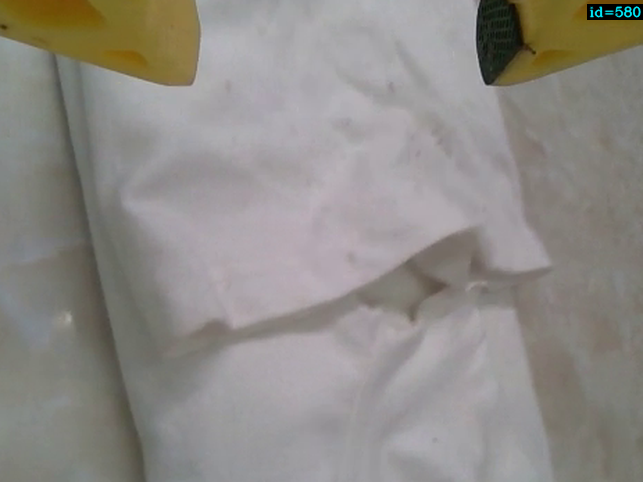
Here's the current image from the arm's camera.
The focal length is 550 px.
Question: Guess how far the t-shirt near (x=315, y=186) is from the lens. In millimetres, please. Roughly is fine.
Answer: 209

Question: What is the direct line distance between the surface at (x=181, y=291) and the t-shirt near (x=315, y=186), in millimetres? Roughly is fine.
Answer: 77

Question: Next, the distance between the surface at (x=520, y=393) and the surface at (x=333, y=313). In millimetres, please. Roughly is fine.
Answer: 156

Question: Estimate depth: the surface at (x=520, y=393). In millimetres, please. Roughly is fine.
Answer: 294

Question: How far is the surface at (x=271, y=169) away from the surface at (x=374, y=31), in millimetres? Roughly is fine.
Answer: 114

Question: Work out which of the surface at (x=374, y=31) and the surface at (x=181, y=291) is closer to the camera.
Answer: surface at (x=181, y=291)

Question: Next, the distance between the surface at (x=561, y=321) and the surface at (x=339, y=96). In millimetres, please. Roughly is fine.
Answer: 213

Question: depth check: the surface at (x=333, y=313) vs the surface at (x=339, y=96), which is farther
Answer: surface at (x=339, y=96)

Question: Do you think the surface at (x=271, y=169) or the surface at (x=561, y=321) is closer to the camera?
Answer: surface at (x=271, y=169)

